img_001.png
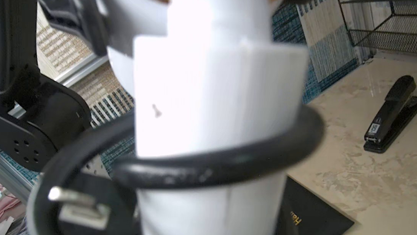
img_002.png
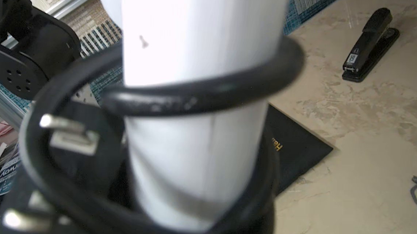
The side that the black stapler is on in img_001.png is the right.
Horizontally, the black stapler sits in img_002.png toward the right.
